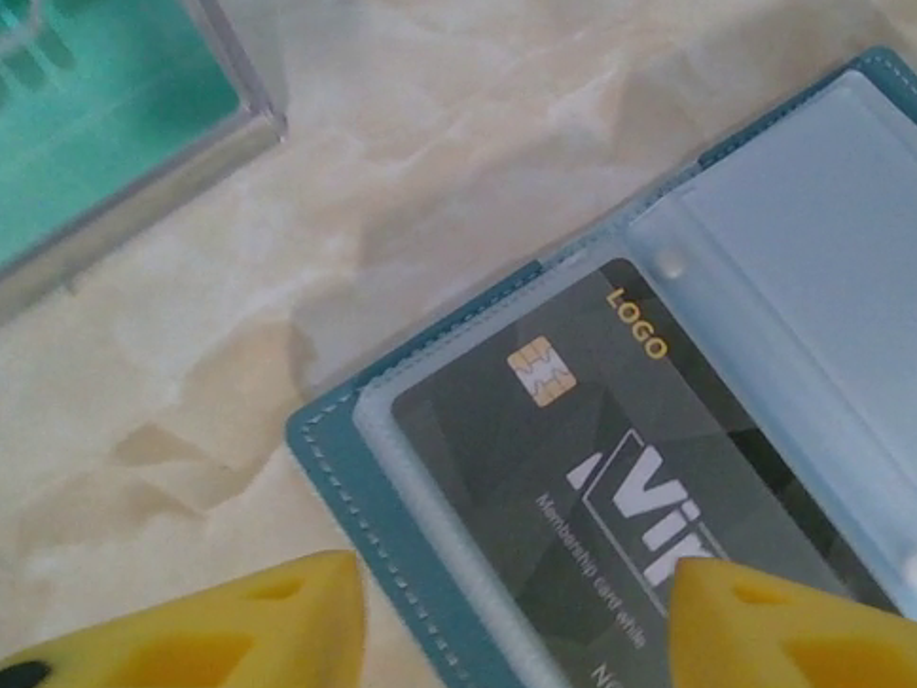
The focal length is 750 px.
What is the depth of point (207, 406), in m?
0.138
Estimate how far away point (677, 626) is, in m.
0.086
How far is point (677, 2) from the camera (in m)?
0.179
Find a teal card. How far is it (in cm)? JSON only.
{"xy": [53, 129], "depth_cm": 12.9}
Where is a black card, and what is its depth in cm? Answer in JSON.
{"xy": [584, 442], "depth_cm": 13.1}
